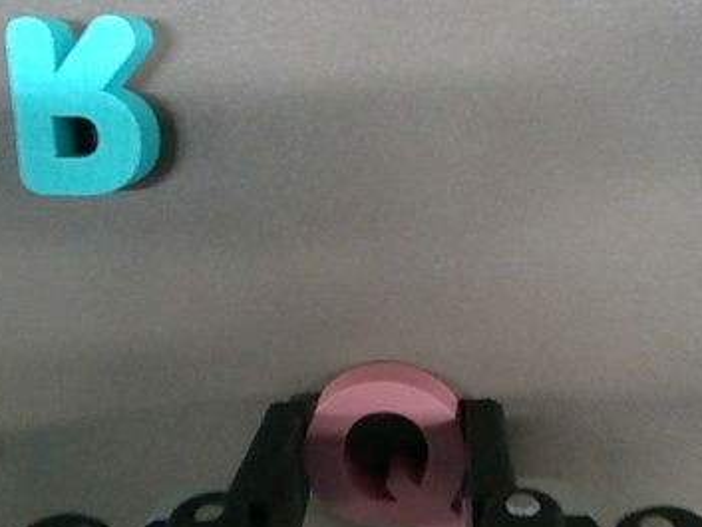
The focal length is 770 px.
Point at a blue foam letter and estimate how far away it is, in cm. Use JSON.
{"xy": [66, 82], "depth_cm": 14.2}
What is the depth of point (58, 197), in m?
0.15
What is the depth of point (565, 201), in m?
0.14
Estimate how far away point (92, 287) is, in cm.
15.8
